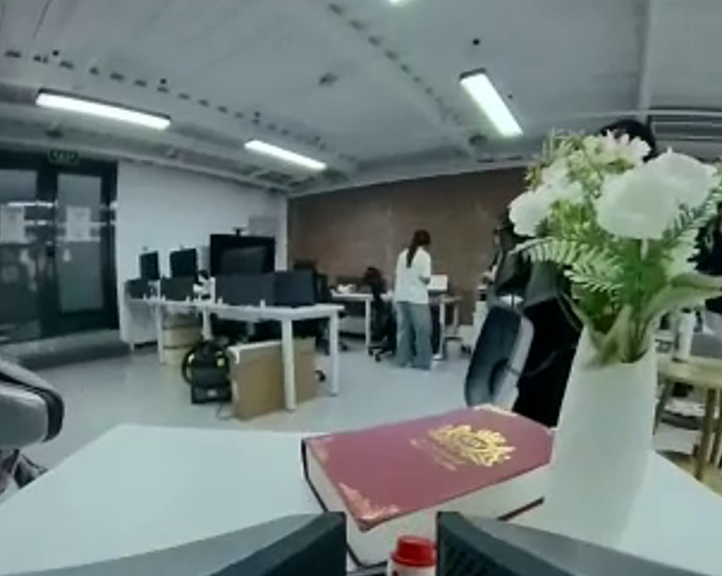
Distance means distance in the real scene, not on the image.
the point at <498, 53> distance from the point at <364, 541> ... 11.2 ft.
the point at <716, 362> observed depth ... 3.6 ft.
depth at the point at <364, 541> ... 0.7 ft.
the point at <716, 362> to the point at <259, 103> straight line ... 14.2 ft.
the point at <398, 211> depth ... 15.9 ft.
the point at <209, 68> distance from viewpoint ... 9.7 ft.
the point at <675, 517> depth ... 0.8 ft.
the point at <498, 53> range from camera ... 8.6 ft.
